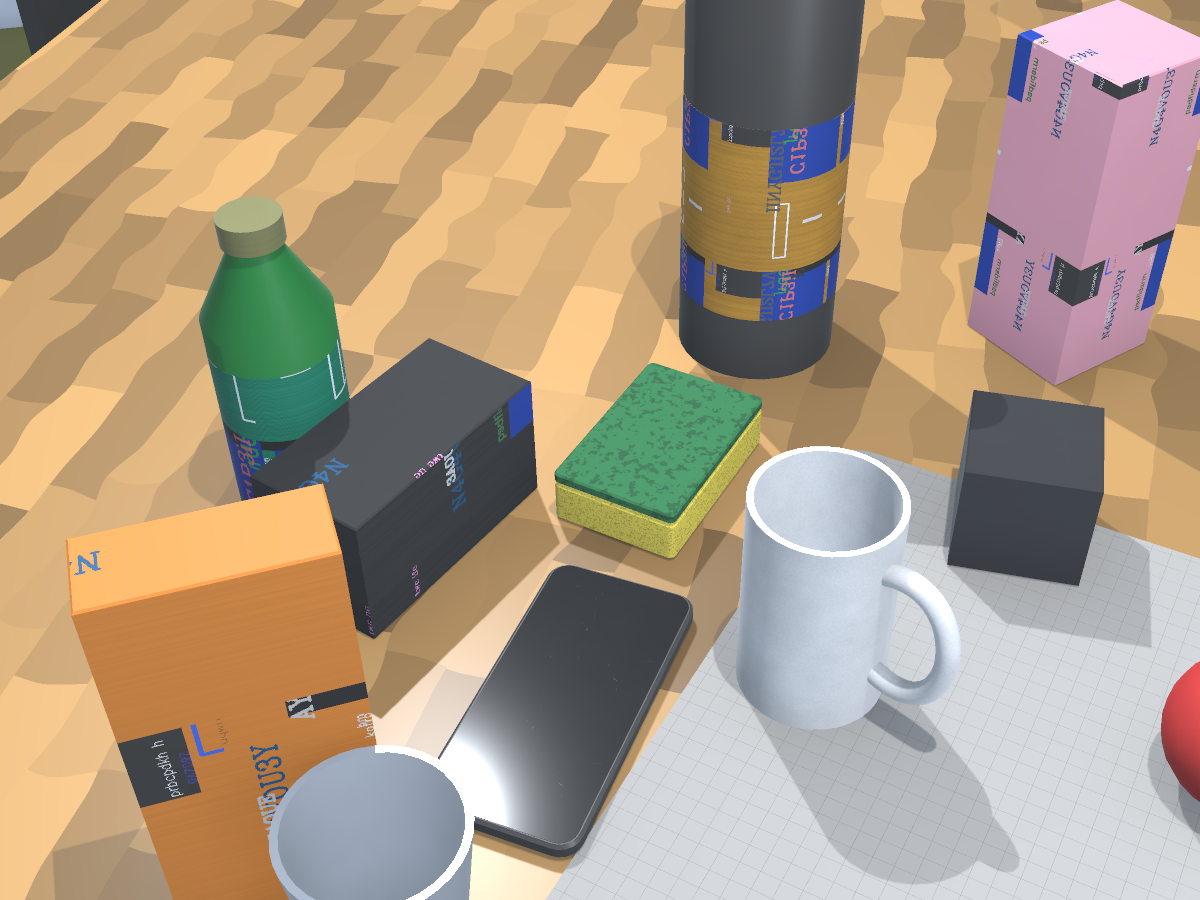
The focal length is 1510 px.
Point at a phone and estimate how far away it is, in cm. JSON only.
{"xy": [565, 706], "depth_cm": 65.4}
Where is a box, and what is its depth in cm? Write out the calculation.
Pixel: (1086, 187)
Edges: (993, 176), (1179, 209)
Size in the image = sqrt((1179 - 993)**2 + (209 - 176)**2) = 189 px
True size ~ 9.8 cm
Distance = focal length * true size / size in the image = 1510 * 9.8 / 189 = 78.3 cm
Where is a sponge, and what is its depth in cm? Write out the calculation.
Pixel: (658, 459)
Edges: (603, 416), (716, 499)
Size in the image = sqrt((716 - 603)**2 + (499 - 416)**2) = 140 px
True size ~ 7.2 cm
Distance = focal length * true size / size in the image = 1510 * 7.2 / 140 = 77.7 cm
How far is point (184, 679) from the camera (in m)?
0.493
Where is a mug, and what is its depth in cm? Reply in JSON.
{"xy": [830, 598], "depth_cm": 59.9}
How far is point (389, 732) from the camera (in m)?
0.657
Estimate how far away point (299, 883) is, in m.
0.526
